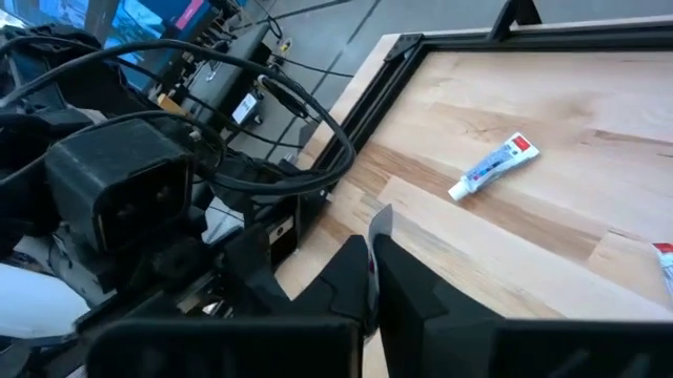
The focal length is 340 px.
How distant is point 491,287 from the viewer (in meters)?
0.337

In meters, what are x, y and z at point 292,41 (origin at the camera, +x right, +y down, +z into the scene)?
(-0.538, -1.824, 4.146)

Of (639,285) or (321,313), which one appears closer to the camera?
(321,313)

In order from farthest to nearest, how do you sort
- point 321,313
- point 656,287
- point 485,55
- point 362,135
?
1. point 362,135
2. point 485,55
3. point 656,287
4. point 321,313

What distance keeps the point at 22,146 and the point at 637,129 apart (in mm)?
476

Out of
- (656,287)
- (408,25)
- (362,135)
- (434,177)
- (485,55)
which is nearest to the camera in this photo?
(656,287)

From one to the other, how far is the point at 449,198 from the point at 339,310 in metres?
0.387

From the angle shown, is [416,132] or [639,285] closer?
[639,285]

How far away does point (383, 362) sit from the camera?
0.377 meters

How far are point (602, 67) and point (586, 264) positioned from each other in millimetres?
222

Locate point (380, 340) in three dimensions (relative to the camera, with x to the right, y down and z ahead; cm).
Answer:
(5.0, 17.3, 39.4)

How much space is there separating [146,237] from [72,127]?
4.47 inches

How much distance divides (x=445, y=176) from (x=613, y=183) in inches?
6.91

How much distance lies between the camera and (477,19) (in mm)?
2002

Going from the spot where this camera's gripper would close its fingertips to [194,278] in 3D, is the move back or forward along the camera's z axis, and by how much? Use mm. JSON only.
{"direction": "forward", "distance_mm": 70}

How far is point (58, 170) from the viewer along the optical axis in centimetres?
14.1

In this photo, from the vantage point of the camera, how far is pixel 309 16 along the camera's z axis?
13.655 ft

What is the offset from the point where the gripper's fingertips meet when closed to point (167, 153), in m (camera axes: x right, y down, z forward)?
(-0.087, -0.035, 0.044)

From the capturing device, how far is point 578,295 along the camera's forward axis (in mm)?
285

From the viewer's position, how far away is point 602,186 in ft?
1.021

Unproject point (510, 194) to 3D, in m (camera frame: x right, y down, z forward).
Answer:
(0.188, 0.004, 0.369)

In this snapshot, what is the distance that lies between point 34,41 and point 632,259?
0.565 meters

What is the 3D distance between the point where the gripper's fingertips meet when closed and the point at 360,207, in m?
0.423

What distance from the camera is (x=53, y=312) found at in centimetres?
361.2

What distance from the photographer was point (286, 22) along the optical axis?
15.554 ft

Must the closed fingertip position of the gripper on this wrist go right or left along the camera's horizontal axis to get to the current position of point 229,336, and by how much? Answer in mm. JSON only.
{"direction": "left", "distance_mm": 22}

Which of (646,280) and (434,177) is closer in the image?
(646,280)
